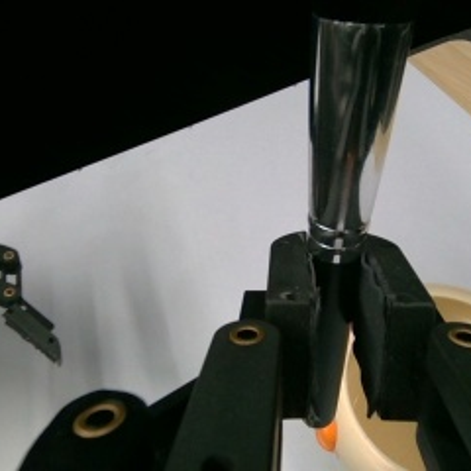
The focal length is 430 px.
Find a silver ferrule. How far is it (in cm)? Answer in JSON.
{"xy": [362, 50], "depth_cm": 6.3}
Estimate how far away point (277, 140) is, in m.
0.43
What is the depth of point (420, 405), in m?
0.07
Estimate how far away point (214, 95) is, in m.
0.55
